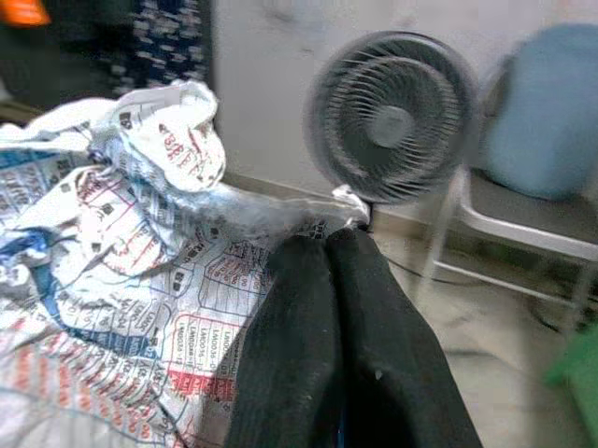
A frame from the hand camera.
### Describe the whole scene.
Two dark gripper fingers reach toward a large, crumpled white sheet covered in red, blue and black print. Behind it, a round dark fan stands near a pale wall, with a metal-framed chair holding something blue to its right. Part of a green object shows at the lower right edge, above a pale floor.

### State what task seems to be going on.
The gripper seems to be grasping or handling the crumpled printed sheet.

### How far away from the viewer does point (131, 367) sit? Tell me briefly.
Roughly 9.6 cm from the viewpoint.

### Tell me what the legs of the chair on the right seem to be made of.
Grey metal

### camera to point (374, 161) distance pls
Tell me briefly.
Point (374, 161) sits about 61.1 cm away.

